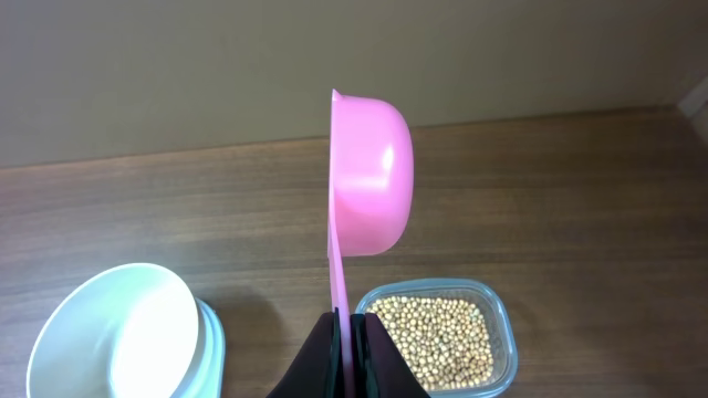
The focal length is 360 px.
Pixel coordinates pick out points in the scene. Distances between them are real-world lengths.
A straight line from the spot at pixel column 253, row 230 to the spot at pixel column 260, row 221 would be 0.6 inches long.
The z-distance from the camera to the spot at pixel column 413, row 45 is 18.8 inches.
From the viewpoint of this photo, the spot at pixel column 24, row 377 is 17.4 inches away.
